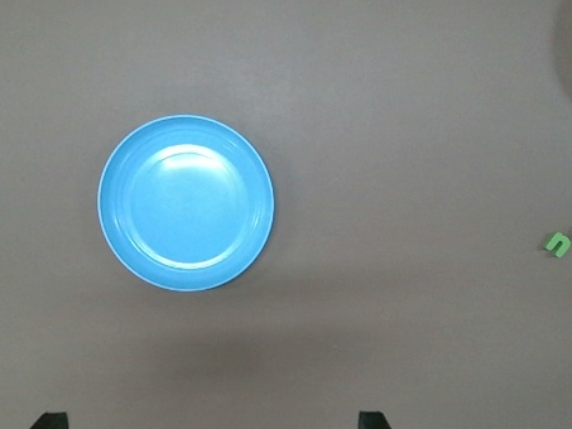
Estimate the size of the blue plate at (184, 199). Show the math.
True size ≈ 19.7 cm
Edges: (97, 203), (273, 203)
Size in pixels = 273 - 97 = 176 px
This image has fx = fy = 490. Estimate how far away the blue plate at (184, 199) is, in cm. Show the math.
Distance from the camera = focal length · true size / size in pixels = 490 · 19.7 / 176 = 54.8 cm
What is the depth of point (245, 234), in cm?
56.1
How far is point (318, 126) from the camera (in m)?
0.56
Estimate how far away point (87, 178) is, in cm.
56.7
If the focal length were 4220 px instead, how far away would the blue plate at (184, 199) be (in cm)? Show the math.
Distance from the camera = focal length · true size / size in pixels = 4220 · 19.7 / 176 = 472.4 cm
